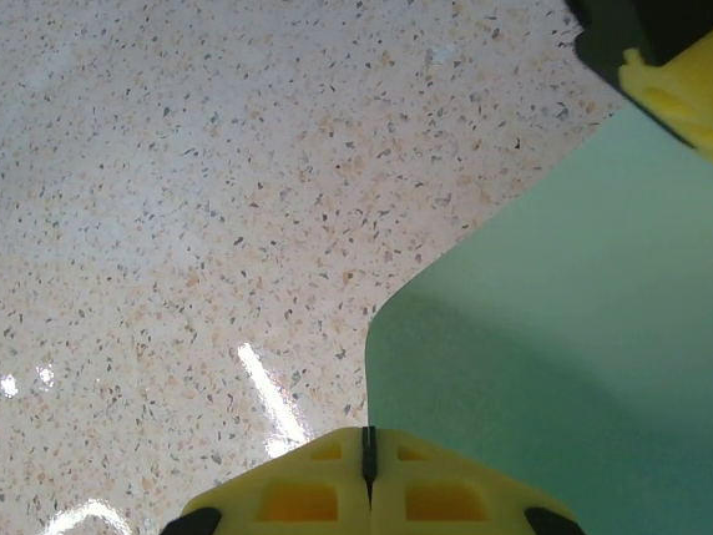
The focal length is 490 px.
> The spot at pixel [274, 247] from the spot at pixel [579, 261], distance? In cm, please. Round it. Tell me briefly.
10 cm or so.
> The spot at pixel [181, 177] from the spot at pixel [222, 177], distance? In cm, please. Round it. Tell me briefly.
2 cm or so.
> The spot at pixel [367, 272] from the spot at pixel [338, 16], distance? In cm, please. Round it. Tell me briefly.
10 cm or so.
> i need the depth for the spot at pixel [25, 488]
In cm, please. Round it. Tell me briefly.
I'd say 20 cm.
